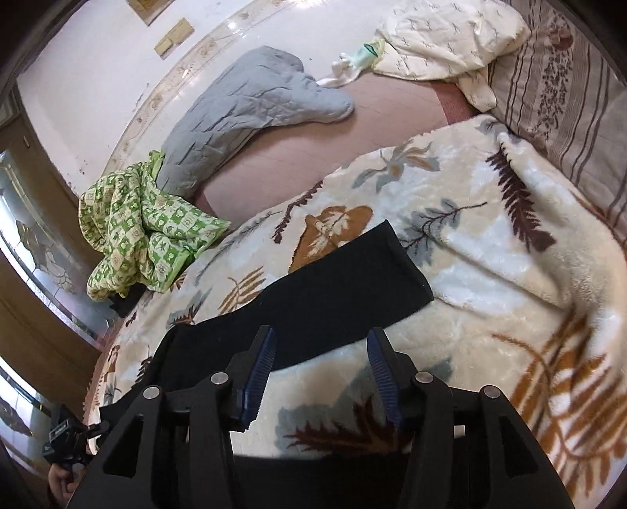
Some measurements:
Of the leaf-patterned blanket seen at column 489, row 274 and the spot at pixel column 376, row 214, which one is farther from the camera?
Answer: The spot at pixel column 376, row 214, it's more distant.
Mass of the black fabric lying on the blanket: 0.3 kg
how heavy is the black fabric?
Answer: The black fabric is 0.3 kg.
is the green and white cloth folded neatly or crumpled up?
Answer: crumpled up
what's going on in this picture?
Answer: A pair of black gripper jaws points at a bed with a leaf-print blanket, a long piece of black fabric, some pillows and a crumpled green and white cloth.
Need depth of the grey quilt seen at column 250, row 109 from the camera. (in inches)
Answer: Somewhere near 16.1 in.
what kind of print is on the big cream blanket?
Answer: brown and grey leaves
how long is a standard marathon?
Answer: A marathon is about 42.2 km long.
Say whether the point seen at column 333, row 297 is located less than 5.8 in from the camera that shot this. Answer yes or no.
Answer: no
